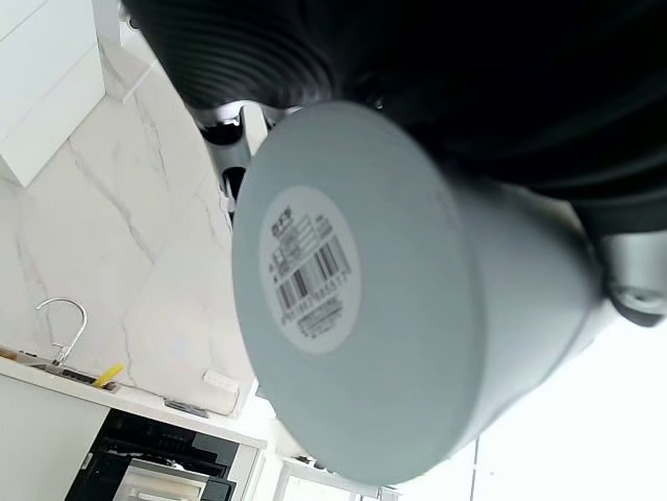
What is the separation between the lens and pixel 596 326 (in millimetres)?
85

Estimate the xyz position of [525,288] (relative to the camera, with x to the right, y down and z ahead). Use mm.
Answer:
(36, 4, 63)

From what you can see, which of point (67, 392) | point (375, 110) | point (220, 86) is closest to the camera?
point (375, 110)

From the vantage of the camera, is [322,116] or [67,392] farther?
[67,392]

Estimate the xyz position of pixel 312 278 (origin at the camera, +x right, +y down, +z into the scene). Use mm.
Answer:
(-7, 2, 76)

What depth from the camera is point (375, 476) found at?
0.07 m

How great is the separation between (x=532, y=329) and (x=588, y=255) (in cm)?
2.8

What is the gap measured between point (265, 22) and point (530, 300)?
0.08 metres

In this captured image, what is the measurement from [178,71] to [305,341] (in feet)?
0.24

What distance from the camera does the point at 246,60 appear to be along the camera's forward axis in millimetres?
75

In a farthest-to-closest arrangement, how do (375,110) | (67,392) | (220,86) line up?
(67,392) > (220,86) > (375,110)

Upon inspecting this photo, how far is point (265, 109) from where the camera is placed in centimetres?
9.1

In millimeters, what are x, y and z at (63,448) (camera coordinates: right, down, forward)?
(-992, 643, 1141)

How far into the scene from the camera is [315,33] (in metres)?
0.06

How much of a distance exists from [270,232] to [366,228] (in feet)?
0.10

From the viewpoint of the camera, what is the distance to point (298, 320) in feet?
0.26

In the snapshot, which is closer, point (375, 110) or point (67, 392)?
point (375, 110)

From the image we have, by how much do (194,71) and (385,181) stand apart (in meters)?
0.06

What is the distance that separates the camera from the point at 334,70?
68 mm

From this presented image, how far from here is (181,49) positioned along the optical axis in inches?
2.92

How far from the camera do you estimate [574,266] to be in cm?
7.4

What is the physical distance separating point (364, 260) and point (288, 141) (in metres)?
0.04

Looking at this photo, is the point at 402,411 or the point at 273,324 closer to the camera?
the point at 402,411
